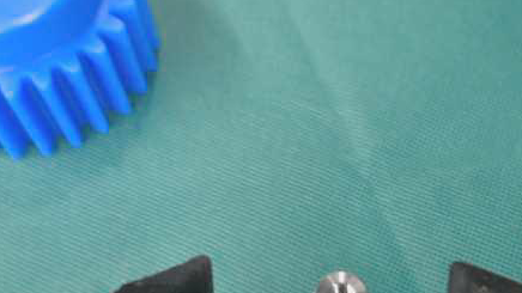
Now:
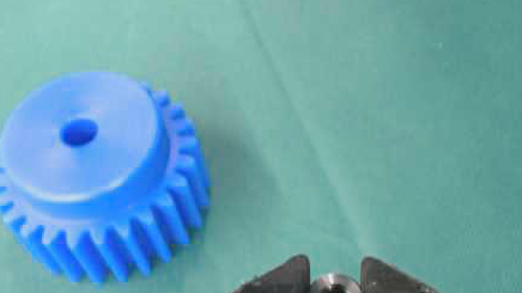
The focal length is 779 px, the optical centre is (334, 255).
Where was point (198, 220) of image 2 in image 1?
[141, 84]
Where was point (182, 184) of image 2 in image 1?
[119, 30]
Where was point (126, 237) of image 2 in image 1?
[46, 92]
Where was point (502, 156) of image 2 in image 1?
[515, 14]
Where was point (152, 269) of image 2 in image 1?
[84, 141]
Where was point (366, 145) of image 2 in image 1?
[351, 1]
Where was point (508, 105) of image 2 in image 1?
out of view
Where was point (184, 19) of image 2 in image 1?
out of view
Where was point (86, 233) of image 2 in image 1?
out of view
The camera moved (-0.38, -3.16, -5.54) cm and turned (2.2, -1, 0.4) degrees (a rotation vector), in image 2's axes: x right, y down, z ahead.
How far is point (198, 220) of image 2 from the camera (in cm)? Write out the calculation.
Match in image 1: (141, 84)
Lens distortion: small
Corrected for the turn = (141, 84) rotated by (-2.2, 1, -0.4) degrees = (156, 117)
Parallax in y = 117 - 220 = -103 px
Pixels from centre = 117 - 255 = -138 px
Depth = (focal length * move down - pixels from centre * move ahead) / parallax = (779 * (-3.16) - (-138) * (-5.54)) / (-103) = (-2461.64 - 764.52) / (-103) = -3226.16 / (-103) = 31.3 cm
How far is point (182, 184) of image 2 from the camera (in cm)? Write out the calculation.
Match in image 1: (119, 30)
Lens distortion: small
Corrected for the turn = (119, 30) rotated by (-2.2, 1, -0.4) degrees = (134, 64)
Parallax in y = 64 - 184 = -120 px
Pixels from centre = 64 - 255 = -191 px
Depth = (focal length * move down - pixels from centre * move ahead) / parallax = (779 * (-3.16) - (-191) * (-5.54)) / (-120) = (-2461.64 - 1058.14) / (-120) = -3519.78 / (-120) = 29.3 cm
